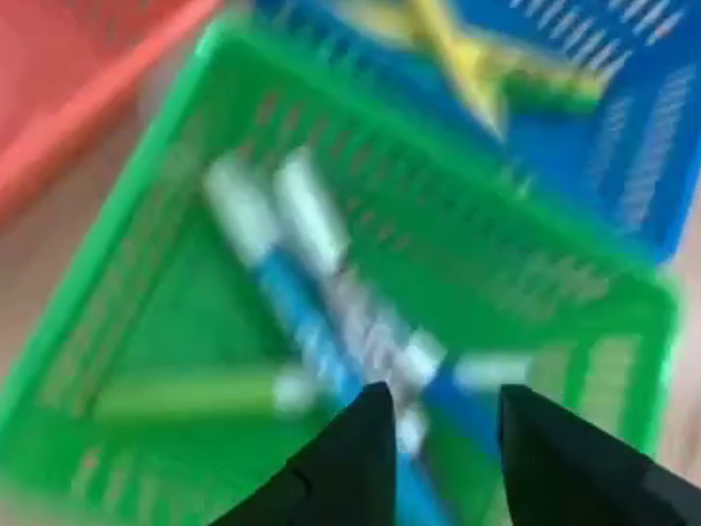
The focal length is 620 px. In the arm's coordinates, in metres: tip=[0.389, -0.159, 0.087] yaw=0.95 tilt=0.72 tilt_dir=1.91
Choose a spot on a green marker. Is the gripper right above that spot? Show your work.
Green marker: at (189, 398)
Going straight down, the gripper lands at: (285, 422)
Offset right in the image: about -0.031 m
Offset up in the image: about 0.005 m
Image right, in the arm's axes = (cos(yaw), sin(yaw)) = (cos(0.95), sin(0.95)) = (0.582, 0.813)
Image up, in the arm's axes = (-sin(yaw), cos(yaw)) = (-0.813, 0.582)
Move = offset right * image right + offset up * image up = -0.031 * (0.582, 0.813) + 0.005 * (-0.813, 0.582) = (-0.022, -0.022) m
New position = tip + move = (0.389, -0.159) + (-0.022, -0.022) = (0.367, -0.181) m
Length of the move = sqrt((-0.022)^2 + (-0.022)^2) = 0.031 m
Lined up (within 0.02 m)? 0.031 >= 0.02, so no
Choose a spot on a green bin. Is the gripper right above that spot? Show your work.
Green bin: at (571, 273)
Going straight down, the gripper lands at: (285, 422)
Offset right in the image: about 0.072 m
Offset up in the image: about 0.043 m
Image right, in the arm's axes = (cos(yaw), sin(yaw)) = (cos(0.95), sin(0.95)) = (0.582, 0.813)
Image up, in the arm's axes = (-sin(yaw), cos(yaw)) = (-0.813, 0.582)
Move = offset right * image right + offset up * image up = 0.072 * (0.582, 0.813) + 0.043 * (-0.813, 0.582) = (0.007, 0.084) m
New position = tip + move = (0.389, -0.159) + (0.007, 0.084) = (0.396, -0.075) m
Length of the move = sqrt(0.007^2 + 0.084^2) = 0.084 m
Lined up (within 0.02 m)? 0.084 >= 0.02, so no
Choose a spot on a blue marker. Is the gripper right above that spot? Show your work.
Blue marker: at (323, 358)
Going straight down, the gripper lands at: (285, 422)
Offset right in the image: about 0.003 m
Offset up in the image: about 0.017 m
Image right, in the arm's axes = (cos(yaw), sin(yaw)) = (cos(0.95), sin(0.95)) = (0.582, 0.813)
Image up, in the arm's axes = (-sin(yaw), cos(yaw)) = (-0.813, 0.582)
Move = offset right * image right + offset up * image up = 0.003 * (0.582, 0.813) + 0.017 * (-0.813, 0.582) = (-0.012, 0.012) m
New position = tip + move = (0.389, -0.159) + (-0.012, 0.012) = (0.377, -0.147) m
Length of the move = sqrt((-0.012)^2 + 0.012^2) = 0.017 m
Lined up (within 0.02 m)? 0.017 < 0.02, so yes
